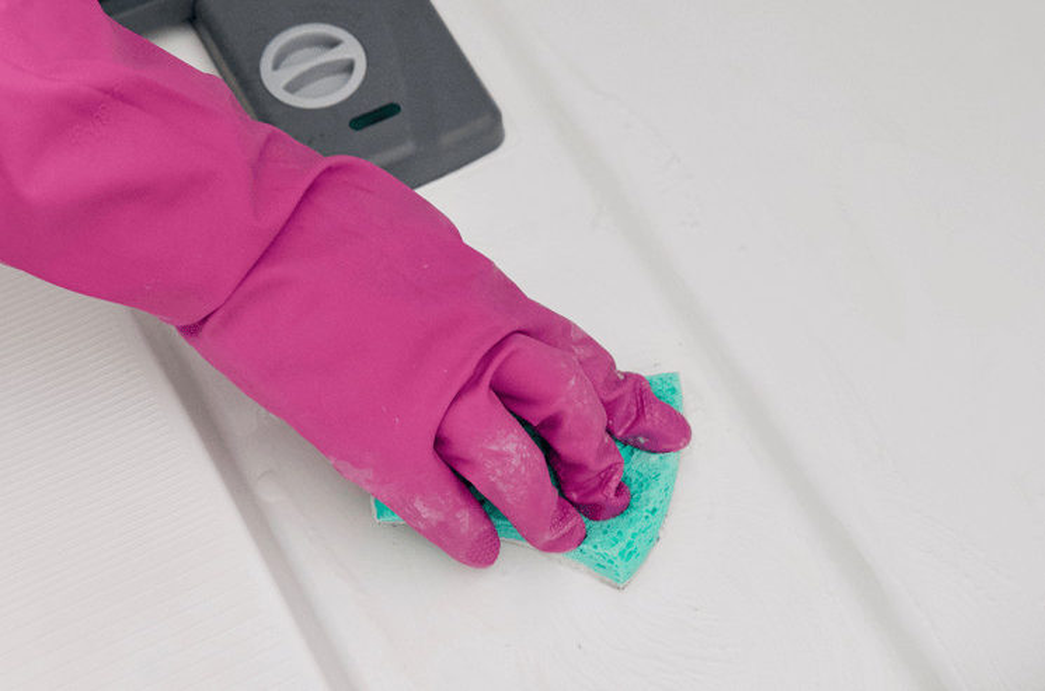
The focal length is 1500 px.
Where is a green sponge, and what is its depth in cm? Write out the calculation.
Position in the image: (622, 530)
Edge pixels: (380, 522), (678, 471)
Size in pixels = √((678 − 380)² + (522 − 471)²) = 302 px
Actual size ≈ 11.3 cm
Distance from the camera = focal length × actual size / size in pixels = 1500 × 11.3 / 302 = 56.1 cm
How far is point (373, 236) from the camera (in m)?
0.529
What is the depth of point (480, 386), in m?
0.520
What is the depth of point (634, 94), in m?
0.681
